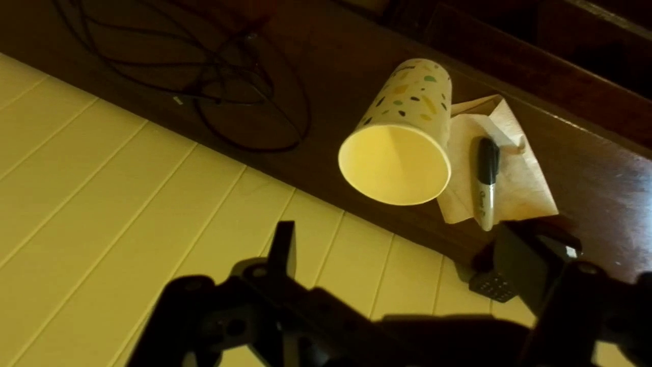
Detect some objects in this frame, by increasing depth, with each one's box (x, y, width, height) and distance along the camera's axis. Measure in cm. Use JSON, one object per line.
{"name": "speckled paper cup", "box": [338, 59, 114, 146], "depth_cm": 32.2}
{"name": "black marker pen", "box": [477, 138, 23, 93], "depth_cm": 36.8}
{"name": "brown paper napkin", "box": [438, 95, 120, 129], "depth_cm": 40.3}
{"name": "black cable", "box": [52, 0, 260, 153], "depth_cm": 45.2}

